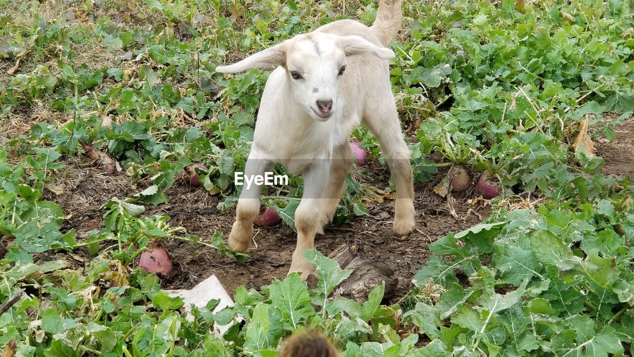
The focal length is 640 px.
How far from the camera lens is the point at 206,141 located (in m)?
5.12

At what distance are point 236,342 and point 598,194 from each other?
2924 millimetres

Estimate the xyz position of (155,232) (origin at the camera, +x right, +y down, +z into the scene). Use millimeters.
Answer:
(-956, 319, 3812)

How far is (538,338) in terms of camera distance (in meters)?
2.88

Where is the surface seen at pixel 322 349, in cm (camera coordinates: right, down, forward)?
(1, 33, 124)

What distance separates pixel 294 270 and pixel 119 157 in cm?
208

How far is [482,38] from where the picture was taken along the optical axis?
23.1ft

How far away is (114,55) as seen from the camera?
6.77 metres

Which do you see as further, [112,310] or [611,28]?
[611,28]

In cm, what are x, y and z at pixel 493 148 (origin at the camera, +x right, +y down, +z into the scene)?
(136, -23, 496)

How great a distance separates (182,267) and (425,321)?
1.74 metres

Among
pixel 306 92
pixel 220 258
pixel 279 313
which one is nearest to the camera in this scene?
pixel 279 313

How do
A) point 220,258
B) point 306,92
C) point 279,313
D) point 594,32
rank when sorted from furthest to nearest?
point 594,32 → point 220,258 → point 306,92 → point 279,313

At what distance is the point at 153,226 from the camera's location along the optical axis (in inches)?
157

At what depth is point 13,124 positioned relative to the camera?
5.67 meters

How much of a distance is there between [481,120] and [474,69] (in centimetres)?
106

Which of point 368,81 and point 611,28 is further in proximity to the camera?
point 611,28

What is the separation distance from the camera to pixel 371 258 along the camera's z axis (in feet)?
14.6

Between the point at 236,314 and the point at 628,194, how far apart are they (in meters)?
2.98

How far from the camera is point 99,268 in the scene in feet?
11.9

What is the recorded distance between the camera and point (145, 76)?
612cm

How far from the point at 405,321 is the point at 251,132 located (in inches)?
100

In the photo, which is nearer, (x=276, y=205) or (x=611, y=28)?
(x=276, y=205)
